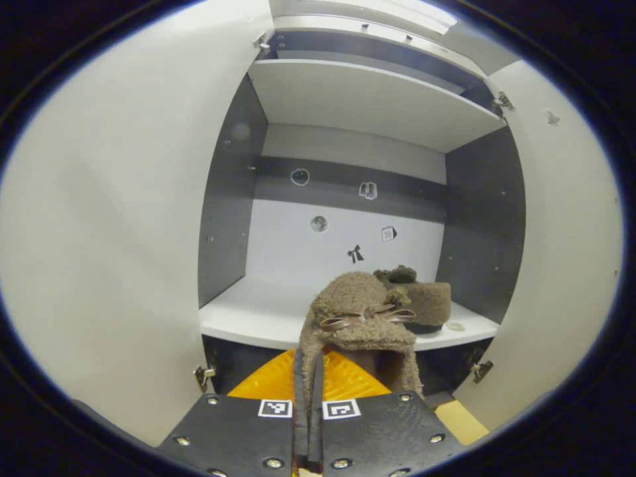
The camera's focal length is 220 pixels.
Query: Distance from camera: which is greater, the spot at column 273, row 287 or the spot at column 295, row 83?
Result: the spot at column 273, row 287
Query: Distance from camera: which is greater, the spot at column 368, row 154 or the spot at column 287, row 311?
Result: the spot at column 368, row 154
Query: Distance from camera: which is greater, the spot at column 307, row 213 or the spot at column 272, row 321?
Result: the spot at column 307, row 213
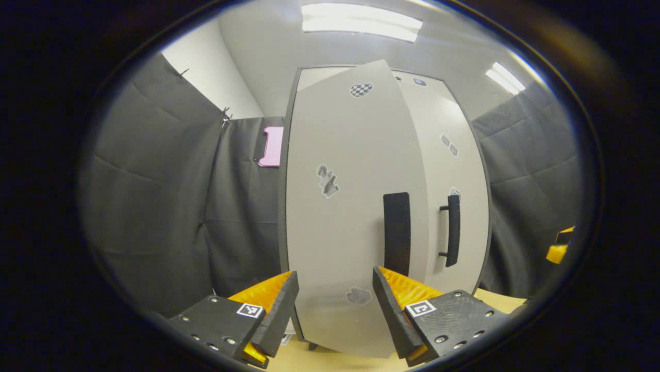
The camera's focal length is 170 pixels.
Query: Distance from camera: which is greater, the spot at column 221, row 196 or the spot at column 281, row 207?
Result: the spot at column 221, row 196
Query: Distance from camera: which is greater, the spot at column 292, row 67 or the spot at column 197, row 239?
Result: the spot at column 292, row 67
Query: Distance from camera: which is greater, the spot at column 266, row 267 or the spot at column 234, row 106?
Result: the spot at column 234, row 106
